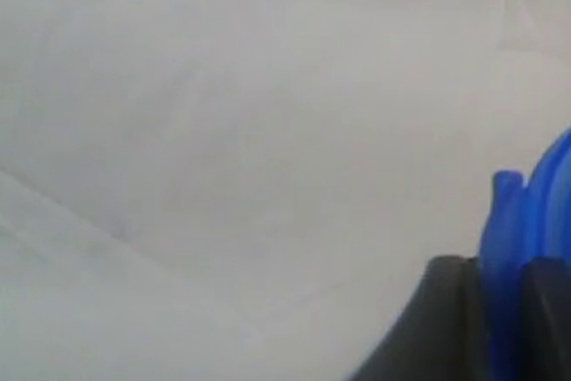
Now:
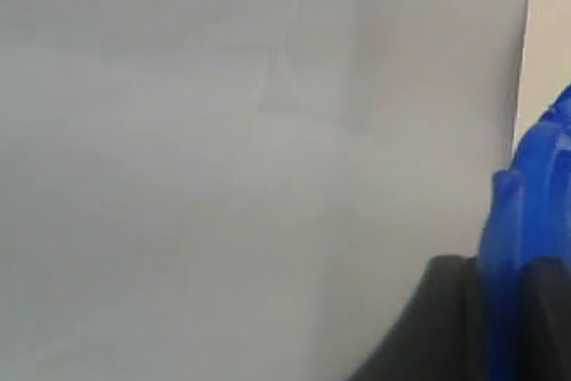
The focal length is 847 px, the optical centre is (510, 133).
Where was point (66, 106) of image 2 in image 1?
[322, 48]
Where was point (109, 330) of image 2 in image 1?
[369, 262]
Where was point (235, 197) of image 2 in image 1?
[477, 135]
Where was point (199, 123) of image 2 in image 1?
[441, 62]
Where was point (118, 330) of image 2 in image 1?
[376, 263]
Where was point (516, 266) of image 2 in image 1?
on the gripper
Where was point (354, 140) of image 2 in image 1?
out of view
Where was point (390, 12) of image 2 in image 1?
out of view
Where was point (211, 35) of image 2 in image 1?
out of view
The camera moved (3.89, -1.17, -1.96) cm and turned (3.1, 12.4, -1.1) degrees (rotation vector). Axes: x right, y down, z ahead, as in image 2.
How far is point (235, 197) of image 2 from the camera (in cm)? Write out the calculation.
Match in image 1: (477, 135)
Lens distortion: small
Corrected for the turn = (477, 135) rotated by (-3.1, -12.4, 1.1) degrees = (288, 179)
Disparity in x = 288 - 235 = 53 px
Pixels from centre = 288 - 510 = -222 px
Depth = (focal length * move right - pixels from centre * move ahead) / disparity = (847 * 3.89 - (-222) * (-1.96)) / 53 = (3294.83 - 435.12) / 53 = 2859.71 / 53 = 54.0 cm
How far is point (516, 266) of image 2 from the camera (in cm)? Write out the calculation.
Match in image 1: it moves with the camera, so can't triangulate
Depth by eye: about 11.3 cm
